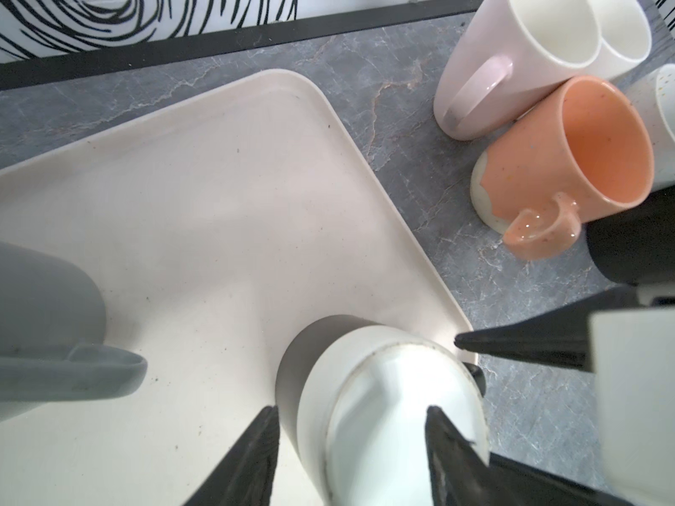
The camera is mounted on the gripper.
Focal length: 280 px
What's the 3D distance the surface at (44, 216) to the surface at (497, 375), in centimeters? Around 33.2 centimeters.
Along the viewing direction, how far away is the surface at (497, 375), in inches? Maybe 9.0 inches.
